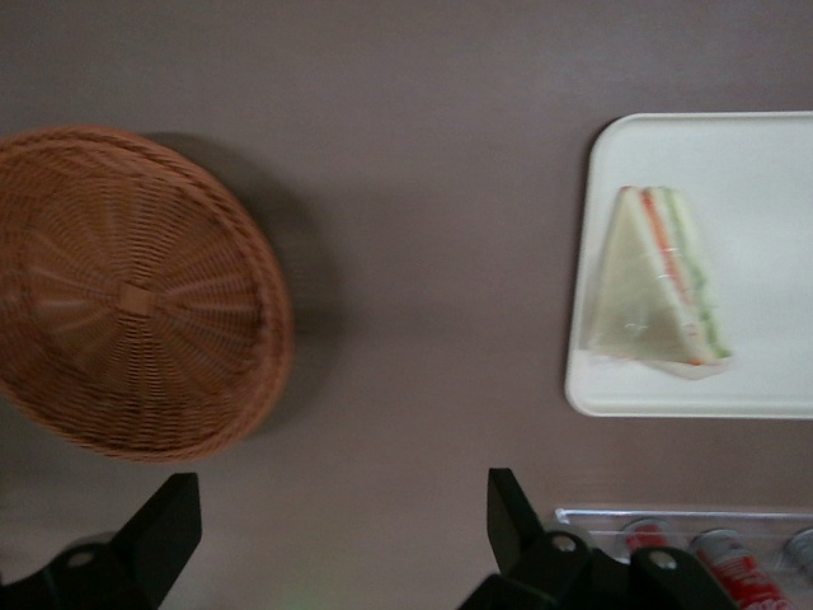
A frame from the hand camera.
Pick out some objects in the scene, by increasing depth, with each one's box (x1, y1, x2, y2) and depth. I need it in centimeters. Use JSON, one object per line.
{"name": "white tray", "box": [565, 112, 813, 418], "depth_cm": 39.2}
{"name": "wrapped sandwich", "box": [589, 187, 732, 377], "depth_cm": 42.3}
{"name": "brown wicker basket", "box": [0, 126, 293, 461], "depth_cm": 44.5}
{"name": "red soda can", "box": [691, 530, 793, 610], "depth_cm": 47.1}
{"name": "red soda can", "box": [622, 517, 677, 554], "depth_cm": 50.9}

